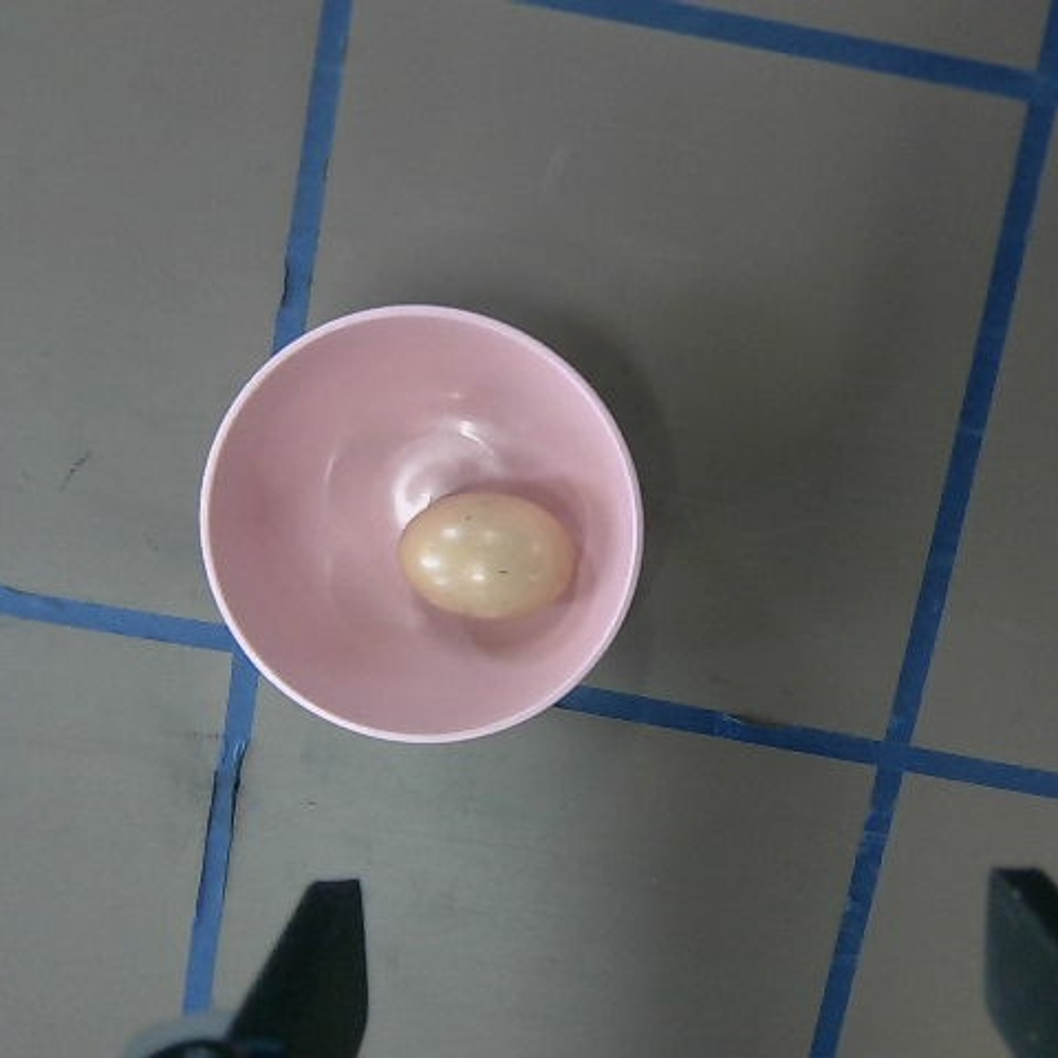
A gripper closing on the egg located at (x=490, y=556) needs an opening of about 5.8 cm.
